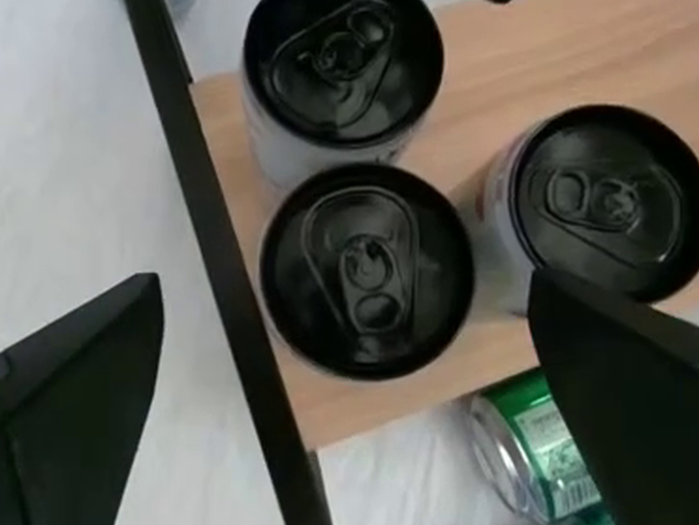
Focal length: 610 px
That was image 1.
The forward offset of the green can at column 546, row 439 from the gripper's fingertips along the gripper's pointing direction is 12.2 centimetres.
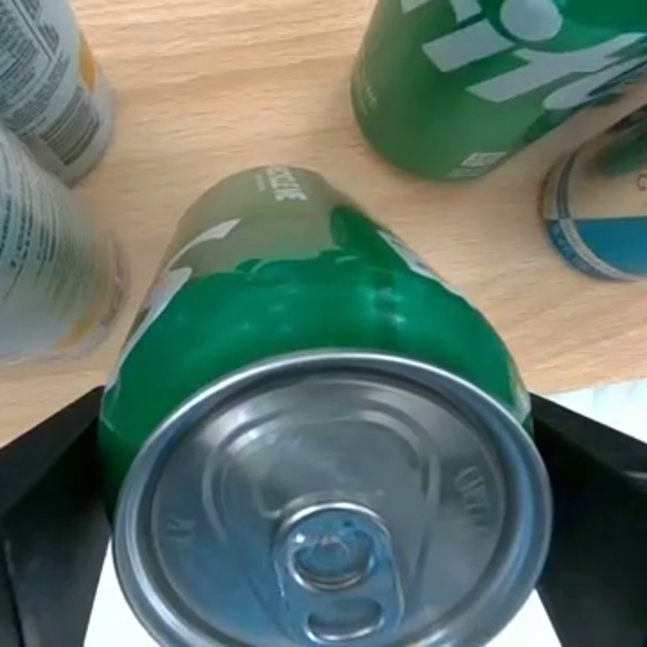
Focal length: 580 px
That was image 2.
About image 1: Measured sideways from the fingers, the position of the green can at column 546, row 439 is 10.8 centimetres to the right.
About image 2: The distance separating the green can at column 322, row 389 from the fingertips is 3.8 centimetres.
